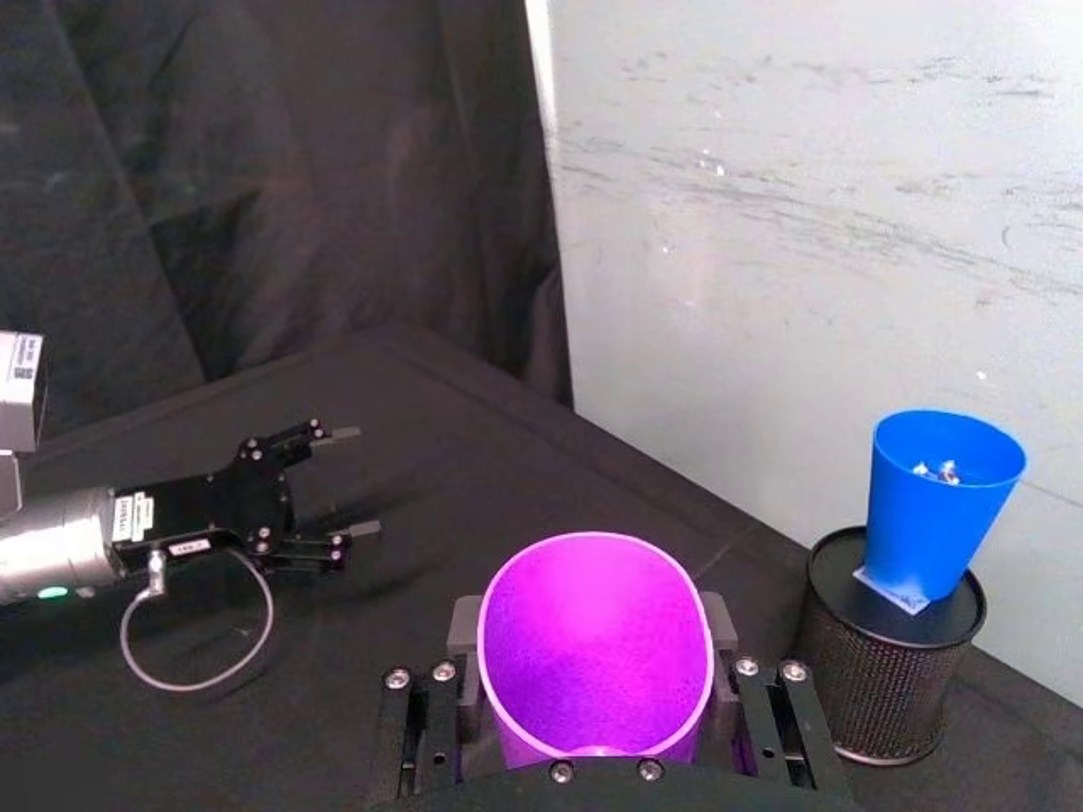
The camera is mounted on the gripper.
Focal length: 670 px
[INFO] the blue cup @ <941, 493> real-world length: 0.098 metres
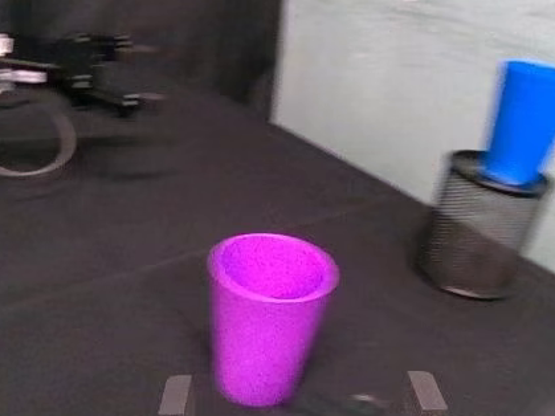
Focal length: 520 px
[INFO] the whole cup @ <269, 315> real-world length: 0.097 metres
